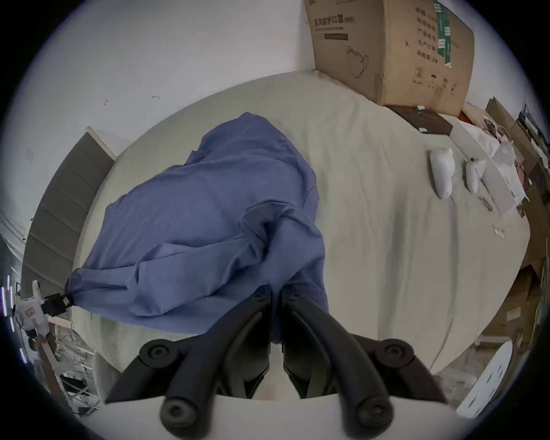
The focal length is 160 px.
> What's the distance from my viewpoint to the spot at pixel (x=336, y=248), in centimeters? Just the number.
18.5
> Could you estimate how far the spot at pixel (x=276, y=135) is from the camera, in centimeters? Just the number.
25.0
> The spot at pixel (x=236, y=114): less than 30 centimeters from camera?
no
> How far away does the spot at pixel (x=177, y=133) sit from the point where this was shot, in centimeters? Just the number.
48.6
